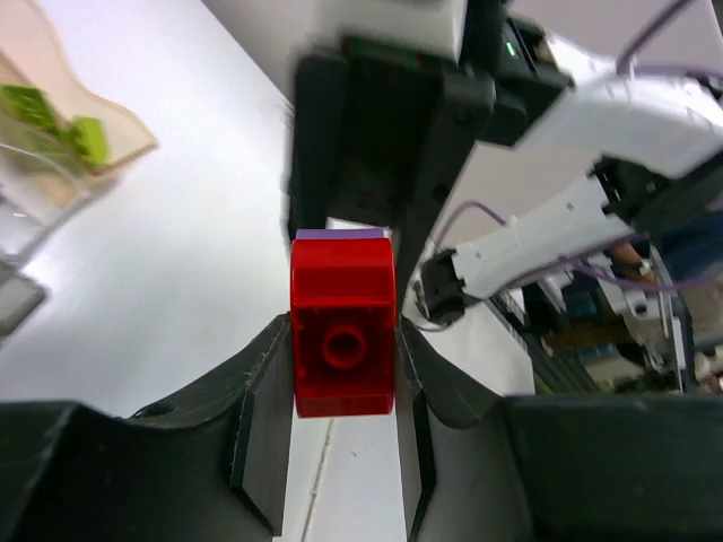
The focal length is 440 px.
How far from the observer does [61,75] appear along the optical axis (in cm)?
41.9

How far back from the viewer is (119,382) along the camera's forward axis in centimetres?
35.2

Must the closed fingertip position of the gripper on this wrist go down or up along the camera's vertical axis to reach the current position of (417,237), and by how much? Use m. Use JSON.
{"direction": "up", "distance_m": 0.034}

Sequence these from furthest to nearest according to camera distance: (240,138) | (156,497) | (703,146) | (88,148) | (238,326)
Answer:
(240,138)
(238,326)
(88,148)
(703,146)
(156,497)

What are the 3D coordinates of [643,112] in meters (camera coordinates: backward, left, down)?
(-0.316, -0.200, -0.115)

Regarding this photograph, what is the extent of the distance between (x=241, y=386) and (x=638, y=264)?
0.922 metres

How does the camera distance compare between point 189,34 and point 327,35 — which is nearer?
point 327,35

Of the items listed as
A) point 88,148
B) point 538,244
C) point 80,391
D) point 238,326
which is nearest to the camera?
point 80,391

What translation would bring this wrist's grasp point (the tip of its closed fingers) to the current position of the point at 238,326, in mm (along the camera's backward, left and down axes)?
(-317, 127, 40)

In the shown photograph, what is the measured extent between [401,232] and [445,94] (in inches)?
2.33

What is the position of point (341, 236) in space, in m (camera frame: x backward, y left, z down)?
(-0.146, 0.008, -0.012)

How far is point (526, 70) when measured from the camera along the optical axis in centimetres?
26.2

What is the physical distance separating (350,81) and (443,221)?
747 mm

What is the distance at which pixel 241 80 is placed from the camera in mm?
645

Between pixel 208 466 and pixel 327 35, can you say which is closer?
pixel 208 466

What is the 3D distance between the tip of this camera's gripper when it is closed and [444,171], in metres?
0.083

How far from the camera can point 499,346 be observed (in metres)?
1.019

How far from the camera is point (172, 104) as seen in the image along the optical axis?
1.705 ft

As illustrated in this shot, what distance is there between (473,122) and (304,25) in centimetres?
63.1

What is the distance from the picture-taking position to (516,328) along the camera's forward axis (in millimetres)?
1170

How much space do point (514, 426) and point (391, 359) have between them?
4.06 inches

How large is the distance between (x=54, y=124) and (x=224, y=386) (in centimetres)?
39.4

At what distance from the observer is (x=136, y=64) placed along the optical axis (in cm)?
49.9

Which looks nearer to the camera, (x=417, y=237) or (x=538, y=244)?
(x=417, y=237)

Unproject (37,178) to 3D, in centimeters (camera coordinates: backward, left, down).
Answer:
(-36.6, 27.4, -7.7)

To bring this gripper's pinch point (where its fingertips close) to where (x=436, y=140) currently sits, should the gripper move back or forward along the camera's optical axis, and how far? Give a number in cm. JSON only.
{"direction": "forward", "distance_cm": 3.1}

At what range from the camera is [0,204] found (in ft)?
1.109
